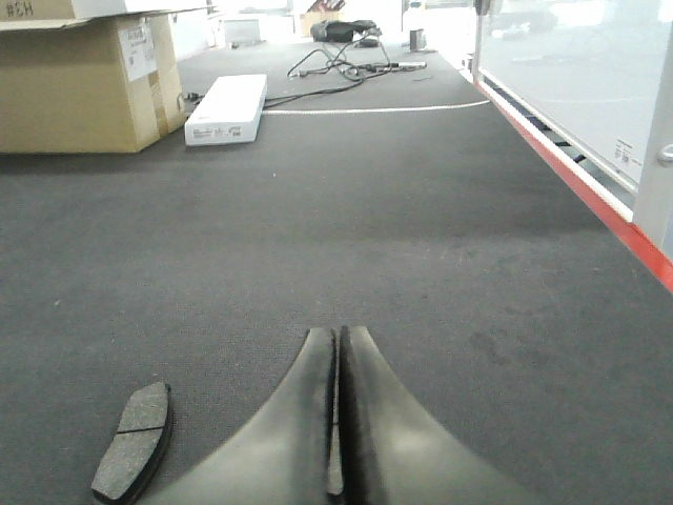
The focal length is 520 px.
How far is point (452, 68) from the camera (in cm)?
182.4
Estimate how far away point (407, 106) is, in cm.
131.7
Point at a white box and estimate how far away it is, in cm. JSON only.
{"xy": [225, 118], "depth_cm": 108.4}
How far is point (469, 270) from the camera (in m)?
0.557
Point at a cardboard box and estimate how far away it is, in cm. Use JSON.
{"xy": [95, 86], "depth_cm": 98.2}
